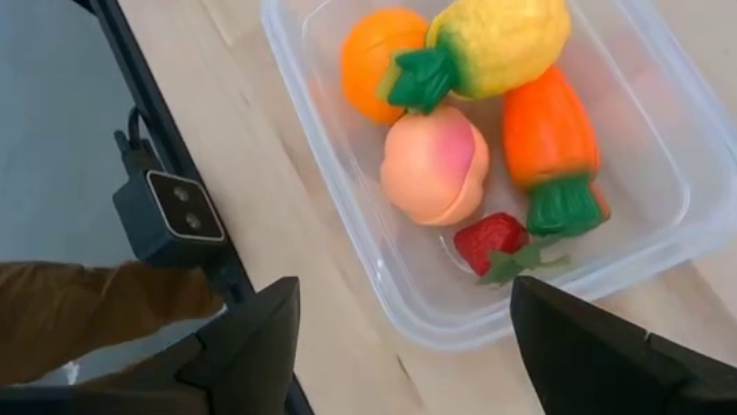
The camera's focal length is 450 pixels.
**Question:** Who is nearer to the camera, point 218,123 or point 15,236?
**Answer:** point 218,123

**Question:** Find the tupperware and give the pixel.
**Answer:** 313,125

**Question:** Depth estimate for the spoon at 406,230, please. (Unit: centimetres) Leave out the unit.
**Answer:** Not in the image.

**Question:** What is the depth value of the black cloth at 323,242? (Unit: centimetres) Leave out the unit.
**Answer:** No black cloth in view.

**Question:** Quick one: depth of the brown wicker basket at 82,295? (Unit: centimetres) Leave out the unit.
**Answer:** Not in frame.

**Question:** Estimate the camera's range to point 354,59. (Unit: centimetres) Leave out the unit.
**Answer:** 21.4

